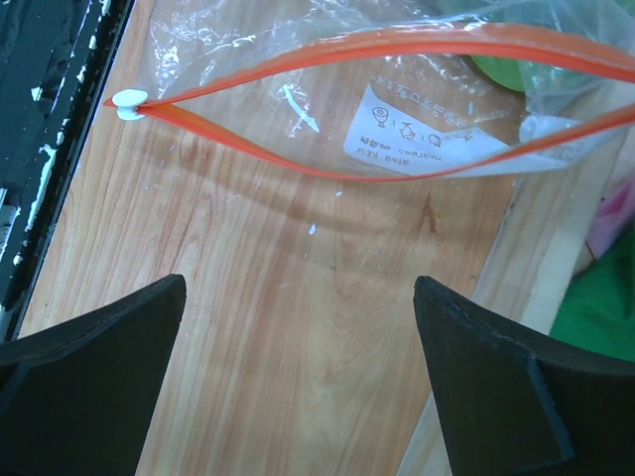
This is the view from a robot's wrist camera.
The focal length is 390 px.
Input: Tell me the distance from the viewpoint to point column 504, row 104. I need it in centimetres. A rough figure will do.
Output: Roughly 24 centimetres.
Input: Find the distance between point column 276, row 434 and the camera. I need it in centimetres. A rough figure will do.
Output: It's roughly 22 centimetres from the lens.
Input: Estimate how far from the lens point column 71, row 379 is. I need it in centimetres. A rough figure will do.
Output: I'd estimate 8 centimetres.
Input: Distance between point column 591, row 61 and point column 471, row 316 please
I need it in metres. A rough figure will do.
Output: Roughly 0.10 metres.
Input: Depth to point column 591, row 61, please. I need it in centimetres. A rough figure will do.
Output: The depth is 13 centimetres.
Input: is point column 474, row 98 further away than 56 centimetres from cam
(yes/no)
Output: no
